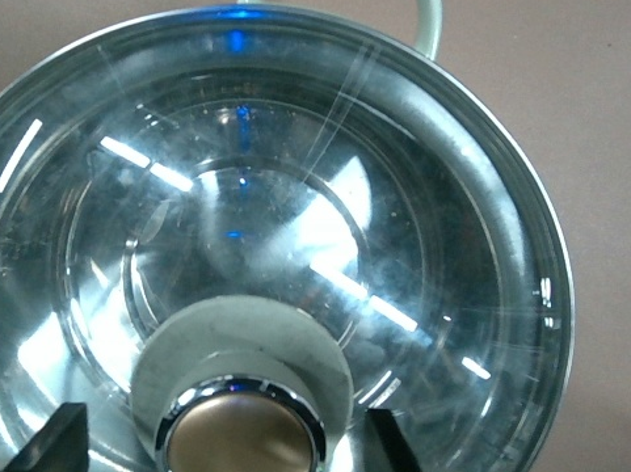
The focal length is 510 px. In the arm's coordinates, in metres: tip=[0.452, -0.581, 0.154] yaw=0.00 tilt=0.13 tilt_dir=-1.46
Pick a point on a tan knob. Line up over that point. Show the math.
Tan knob: pixel (239, 449)
Spot straight below the gripper: (226, 437)
Offset right in the picture ≈ 0.005 m
Offset up in the picture ≈ 0.019 m, ignoring height (the point only appears below the landing spot because of the viewpoint)
Picture right, in the arm's axes = (cos(yaw), sin(yaw)) = (cos(0.00), sin(0.00)) = (1.000, 0.000)
Picture up, in the arm's axes = (-sin(yaw), cos(yaw)) = (0.000, 1.000)
Move = offset right × picture right + offset up × picture up = 0.005 × (1.000, 0.000) + 0.019 × (0.000, 1.000) = (0.005, 0.019) m
Goal = tip + move = (0.452, -0.581) + (0.005, 0.019) = (0.457, -0.562) m
Distance to move = √(0.005² + 0.019²) = 0.01965 m
Lined up to begin with (within 0.02 m)? 0.01965 < 0.02, so yes
